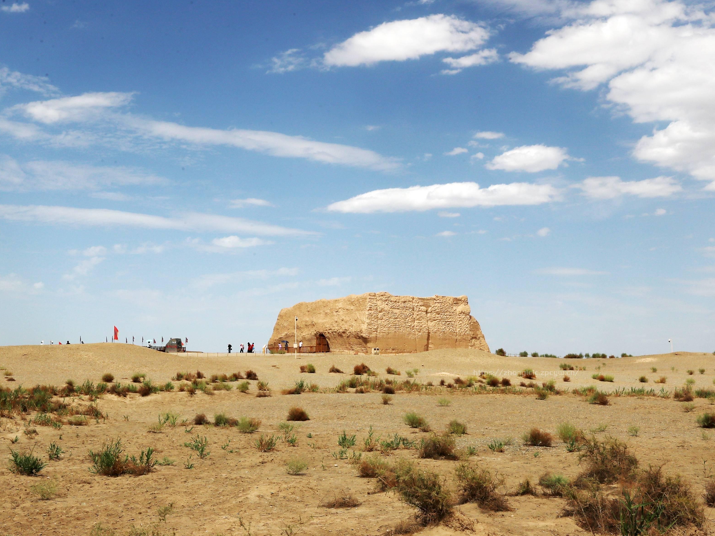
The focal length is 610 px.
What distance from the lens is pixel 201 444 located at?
13.3 m

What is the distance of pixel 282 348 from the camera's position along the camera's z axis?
5804 centimetres

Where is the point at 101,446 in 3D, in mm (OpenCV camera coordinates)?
(-5701, 3991, 13407)

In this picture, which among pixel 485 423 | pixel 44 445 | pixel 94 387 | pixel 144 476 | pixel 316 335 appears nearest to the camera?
pixel 144 476

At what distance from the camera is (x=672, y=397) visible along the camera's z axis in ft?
75.0

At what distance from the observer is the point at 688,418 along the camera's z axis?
17.1 metres

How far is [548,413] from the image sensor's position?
18.9m

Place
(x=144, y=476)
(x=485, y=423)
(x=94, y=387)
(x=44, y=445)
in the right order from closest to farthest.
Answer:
(x=144, y=476) < (x=44, y=445) < (x=485, y=423) < (x=94, y=387)

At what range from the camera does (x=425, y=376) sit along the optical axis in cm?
3521

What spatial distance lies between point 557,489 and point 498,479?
0.98m

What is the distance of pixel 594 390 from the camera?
82.4ft

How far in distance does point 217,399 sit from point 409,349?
34.5 m

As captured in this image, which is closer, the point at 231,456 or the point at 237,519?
the point at 237,519

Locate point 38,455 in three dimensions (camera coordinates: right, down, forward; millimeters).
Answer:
(-6486, 3837, 12250)

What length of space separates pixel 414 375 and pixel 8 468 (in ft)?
88.1

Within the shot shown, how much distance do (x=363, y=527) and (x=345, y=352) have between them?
149 feet

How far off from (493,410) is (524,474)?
31.7 ft

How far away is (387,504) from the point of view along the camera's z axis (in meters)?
8.79

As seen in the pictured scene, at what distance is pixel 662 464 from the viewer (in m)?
9.93

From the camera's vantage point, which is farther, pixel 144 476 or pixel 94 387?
pixel 94 387

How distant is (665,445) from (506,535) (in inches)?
276

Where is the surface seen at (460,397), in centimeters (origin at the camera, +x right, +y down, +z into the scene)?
(401, 508, 2371)

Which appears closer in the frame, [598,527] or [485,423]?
[598,527]
